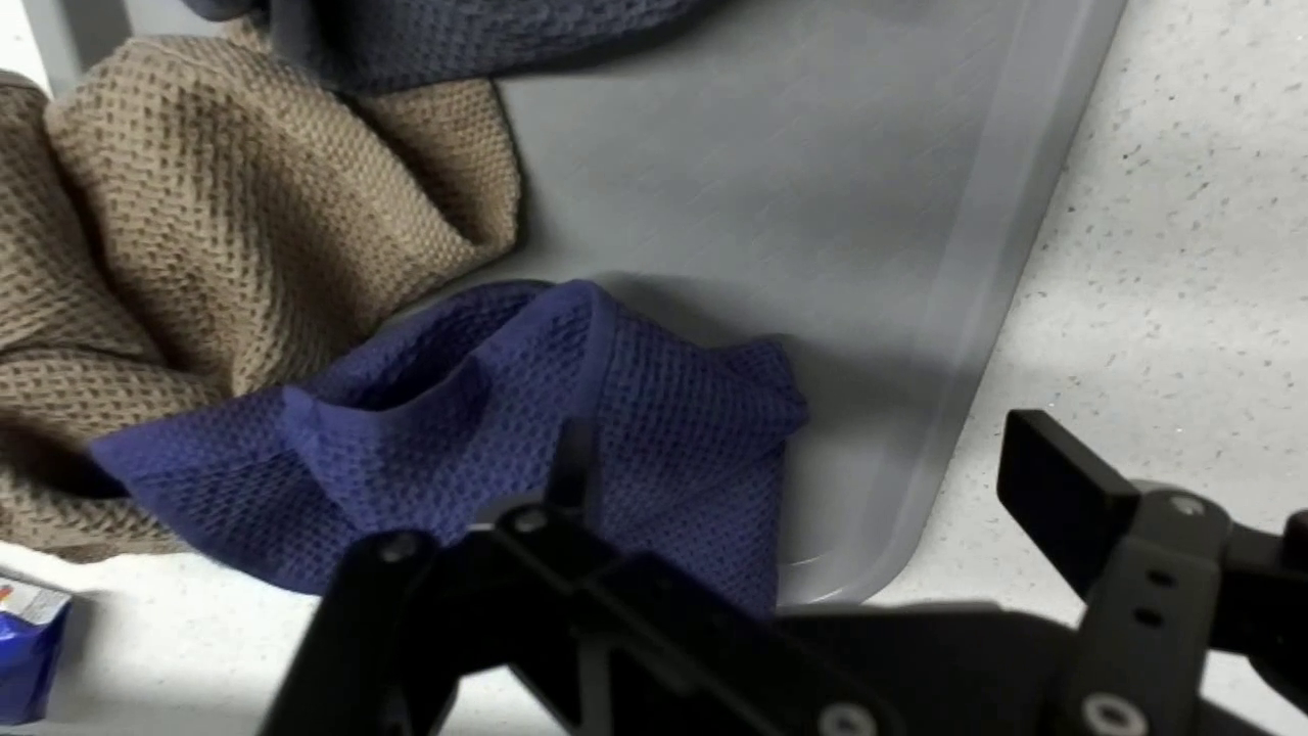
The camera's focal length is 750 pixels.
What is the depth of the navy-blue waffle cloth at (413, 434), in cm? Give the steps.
Real size ≈ 20.2 cm
Edges: (150, 422), (782, 453)
Size in the image = √((782 - 150)² + (453 - 422)²) = 633 px
Distance = focal length · real size / size in the image = 750 · 20.2 / 633 = 23.9 cm
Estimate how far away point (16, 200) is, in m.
0.207
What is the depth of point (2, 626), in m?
0.352
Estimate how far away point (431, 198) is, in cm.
24.3
